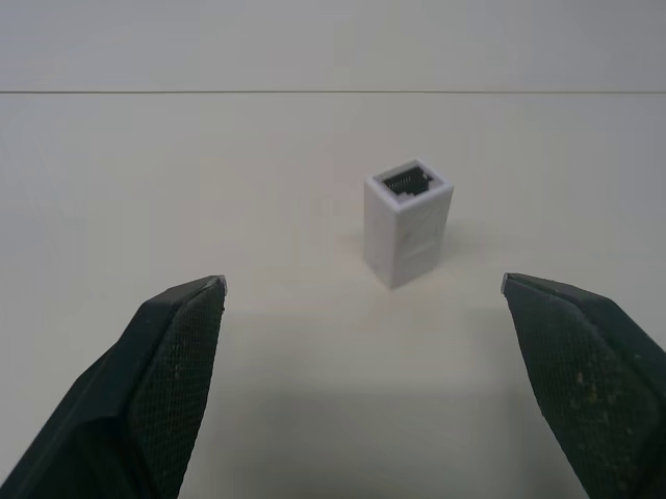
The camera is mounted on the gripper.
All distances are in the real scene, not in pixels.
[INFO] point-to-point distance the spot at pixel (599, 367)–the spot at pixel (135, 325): 8 centimeters.
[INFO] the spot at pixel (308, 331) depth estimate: 12 centimeters.
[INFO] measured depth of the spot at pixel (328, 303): 13 centimeters.
